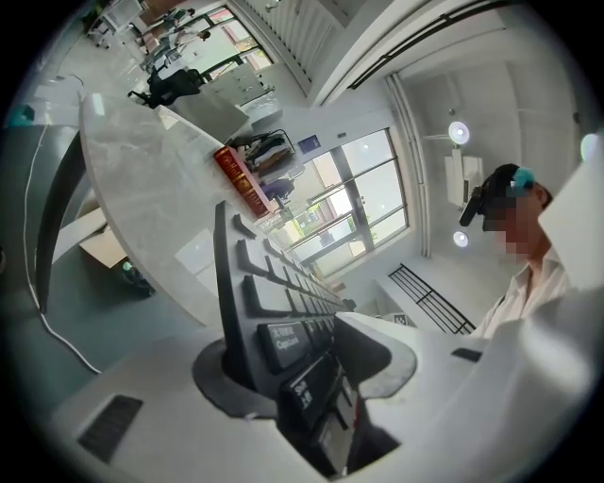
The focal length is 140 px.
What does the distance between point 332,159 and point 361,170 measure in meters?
0.739

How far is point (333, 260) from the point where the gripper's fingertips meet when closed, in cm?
357.8

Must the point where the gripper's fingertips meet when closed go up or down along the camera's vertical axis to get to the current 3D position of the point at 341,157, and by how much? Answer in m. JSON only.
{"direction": "up", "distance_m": 1.834}

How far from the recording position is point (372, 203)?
3204 millimetres

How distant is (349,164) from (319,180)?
30.11 inches

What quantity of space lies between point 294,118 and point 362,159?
166.5 cm

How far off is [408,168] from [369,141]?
115.1 cm

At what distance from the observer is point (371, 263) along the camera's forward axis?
338.4 cm

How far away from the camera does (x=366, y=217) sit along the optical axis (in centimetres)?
334.9

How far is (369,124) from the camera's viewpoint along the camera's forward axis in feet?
7.400

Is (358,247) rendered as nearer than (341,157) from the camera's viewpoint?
No

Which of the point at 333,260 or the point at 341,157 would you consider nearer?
the point at 341,157

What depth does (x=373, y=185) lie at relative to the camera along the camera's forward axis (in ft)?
9.873

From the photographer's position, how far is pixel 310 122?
6.671ft

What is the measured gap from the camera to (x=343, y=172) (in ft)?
9.043

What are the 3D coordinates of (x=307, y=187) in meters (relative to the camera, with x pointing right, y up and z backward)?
(0.071, 1.144, -2.765)

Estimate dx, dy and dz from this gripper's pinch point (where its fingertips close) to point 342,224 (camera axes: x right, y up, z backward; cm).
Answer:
(90.5, 49.4, -318.2)

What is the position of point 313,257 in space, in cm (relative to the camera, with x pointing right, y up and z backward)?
(24.5, -33.0, -341.5)

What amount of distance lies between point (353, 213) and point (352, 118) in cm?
203.6

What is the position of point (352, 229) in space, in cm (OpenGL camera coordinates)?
(120.5, 34.1, -339.4)

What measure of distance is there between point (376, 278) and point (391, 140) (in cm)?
355.2

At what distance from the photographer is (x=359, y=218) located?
3279mm

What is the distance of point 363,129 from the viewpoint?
228.8 cm
